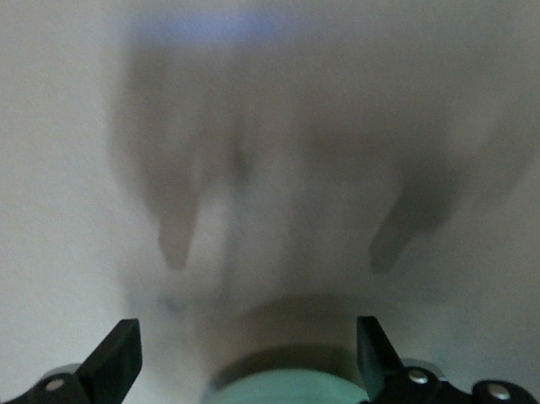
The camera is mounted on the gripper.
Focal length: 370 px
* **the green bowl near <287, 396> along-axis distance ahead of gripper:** 0.3in.
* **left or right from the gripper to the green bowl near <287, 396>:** Right.
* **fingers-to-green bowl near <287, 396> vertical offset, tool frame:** Down 1.7in.
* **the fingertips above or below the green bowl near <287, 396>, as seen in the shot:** Above.
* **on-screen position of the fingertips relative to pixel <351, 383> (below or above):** Above.
